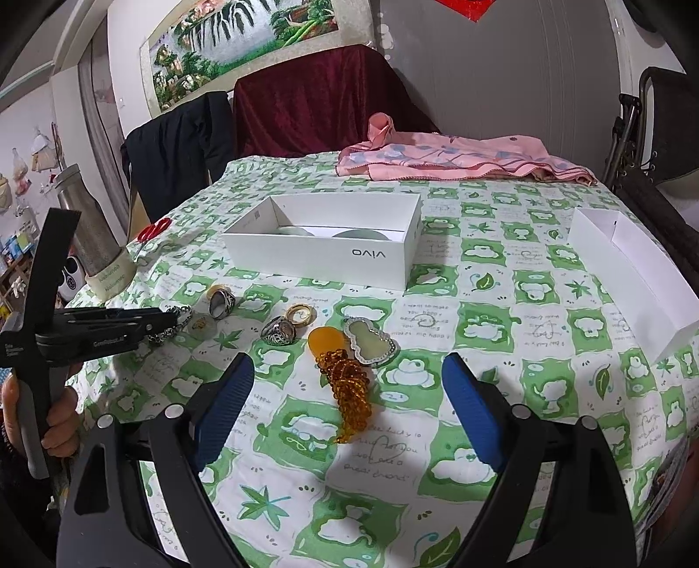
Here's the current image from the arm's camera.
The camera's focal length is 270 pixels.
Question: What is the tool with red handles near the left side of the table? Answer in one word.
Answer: Scissors

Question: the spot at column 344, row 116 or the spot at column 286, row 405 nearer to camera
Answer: the spot at column 286, row 405

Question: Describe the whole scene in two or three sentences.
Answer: A table in an indoor room holds several small pieces of jewelry, including rings and an amber-colored beaded piece, along with open white boxes. Folded pink fabric lies toward the back, and dark cloths are draped behind the table below a framed landscape picture. Black gripper jaws with blue pads reach in from the bottom, and a hand holds another black device at the left.

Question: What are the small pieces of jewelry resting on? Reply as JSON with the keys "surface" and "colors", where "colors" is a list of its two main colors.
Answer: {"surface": "patterned tablecloth", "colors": ["green", "white"]}

